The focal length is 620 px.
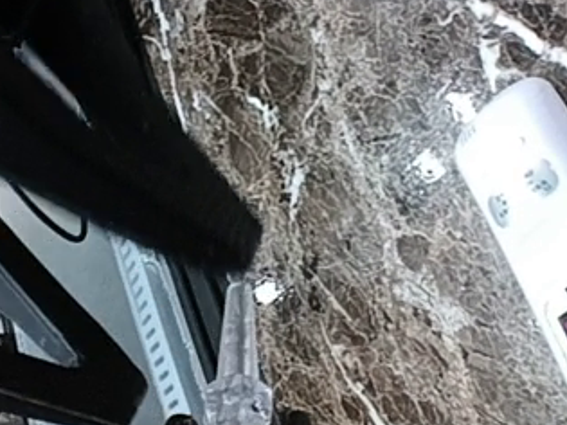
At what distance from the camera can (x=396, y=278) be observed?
10.18 inches

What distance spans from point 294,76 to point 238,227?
22.2cm

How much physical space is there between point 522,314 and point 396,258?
6.3 centimetres

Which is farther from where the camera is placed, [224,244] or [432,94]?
[432,94]

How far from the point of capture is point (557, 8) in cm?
19.1

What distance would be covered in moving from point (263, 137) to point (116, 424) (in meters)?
0.23

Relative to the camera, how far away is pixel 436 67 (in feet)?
0.77

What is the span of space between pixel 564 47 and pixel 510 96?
27 millimetres

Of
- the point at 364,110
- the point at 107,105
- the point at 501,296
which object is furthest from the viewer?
the point at 364,110

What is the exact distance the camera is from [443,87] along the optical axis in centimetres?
23.4

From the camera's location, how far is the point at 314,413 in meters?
0.30

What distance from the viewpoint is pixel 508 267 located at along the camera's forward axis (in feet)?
0.71

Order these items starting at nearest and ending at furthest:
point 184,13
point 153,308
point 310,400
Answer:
point 310,400, point 184,13, point 153,308

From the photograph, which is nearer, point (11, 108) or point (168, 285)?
point (11, 108)

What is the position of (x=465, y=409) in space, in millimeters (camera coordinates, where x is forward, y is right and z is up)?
(232, 72, -79)

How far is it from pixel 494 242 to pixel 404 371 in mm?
72

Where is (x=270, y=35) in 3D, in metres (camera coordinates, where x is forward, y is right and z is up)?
(0.316, -0.006, 0.093)

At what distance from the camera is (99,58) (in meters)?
0.10

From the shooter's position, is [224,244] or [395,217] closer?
[224,244]

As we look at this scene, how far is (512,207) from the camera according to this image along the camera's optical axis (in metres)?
0.19

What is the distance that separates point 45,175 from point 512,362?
0.630 feet

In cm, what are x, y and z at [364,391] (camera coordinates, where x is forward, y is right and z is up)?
(27.6, 3.7, -8.3)

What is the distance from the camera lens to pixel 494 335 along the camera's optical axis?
0.726ft
